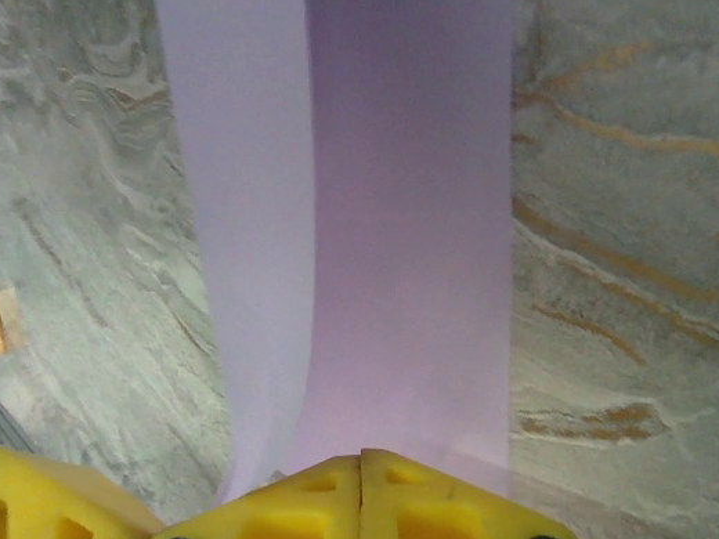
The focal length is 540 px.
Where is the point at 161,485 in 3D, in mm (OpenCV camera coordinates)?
(-93, 101, 248)

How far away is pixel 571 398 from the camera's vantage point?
8.8 centimetres

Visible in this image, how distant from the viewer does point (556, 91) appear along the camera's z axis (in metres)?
0.078

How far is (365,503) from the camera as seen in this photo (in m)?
0.072

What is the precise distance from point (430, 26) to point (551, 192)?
0.035m

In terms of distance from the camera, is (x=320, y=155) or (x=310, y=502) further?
(x=320, y=155)

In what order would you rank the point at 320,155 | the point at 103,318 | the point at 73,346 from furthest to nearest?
the point at 73,346 → the point at 103,318 → the point at 320,155

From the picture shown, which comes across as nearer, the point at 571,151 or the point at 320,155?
the point at 571,151

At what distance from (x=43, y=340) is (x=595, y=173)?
36.5 cm

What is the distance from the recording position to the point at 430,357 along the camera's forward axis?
10.8 cm

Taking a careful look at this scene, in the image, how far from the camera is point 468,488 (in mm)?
76

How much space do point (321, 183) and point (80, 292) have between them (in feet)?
0.642

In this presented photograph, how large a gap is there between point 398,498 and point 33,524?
65mm

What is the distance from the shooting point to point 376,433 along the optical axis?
125 millimetres

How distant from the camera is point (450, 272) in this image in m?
0.099

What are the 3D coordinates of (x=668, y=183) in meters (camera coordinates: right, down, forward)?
(0.040, -0.011, 0.071)

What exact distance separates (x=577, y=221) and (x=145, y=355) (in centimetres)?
19.0

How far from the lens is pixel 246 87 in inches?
5.11

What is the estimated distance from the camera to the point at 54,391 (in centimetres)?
36.0

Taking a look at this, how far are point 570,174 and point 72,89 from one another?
7.88 inches

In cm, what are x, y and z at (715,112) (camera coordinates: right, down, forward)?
(4.3, -1.9, 6.5)

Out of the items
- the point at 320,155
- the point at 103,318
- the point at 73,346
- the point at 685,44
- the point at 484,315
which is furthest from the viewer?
the point at 73,346
